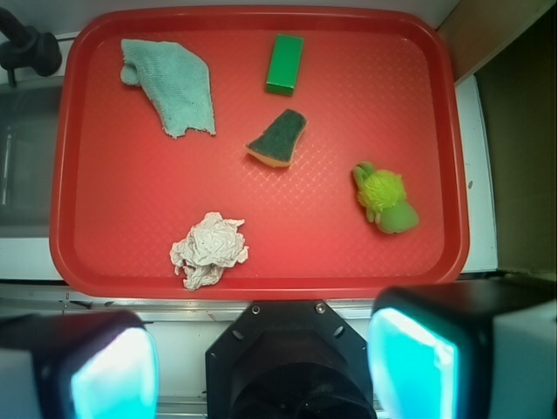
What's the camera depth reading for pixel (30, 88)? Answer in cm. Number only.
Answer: 30.4
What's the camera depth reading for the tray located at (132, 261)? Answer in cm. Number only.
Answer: 28.2
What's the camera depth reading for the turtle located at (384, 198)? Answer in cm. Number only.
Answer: 26.1
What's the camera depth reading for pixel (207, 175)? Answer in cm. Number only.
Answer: 29.0
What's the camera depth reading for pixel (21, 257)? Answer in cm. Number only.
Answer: 28.6
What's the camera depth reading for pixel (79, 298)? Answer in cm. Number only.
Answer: 28.3
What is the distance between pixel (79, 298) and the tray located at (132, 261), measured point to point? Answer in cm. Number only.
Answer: 6.9
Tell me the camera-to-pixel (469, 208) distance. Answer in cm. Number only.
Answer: 29.8
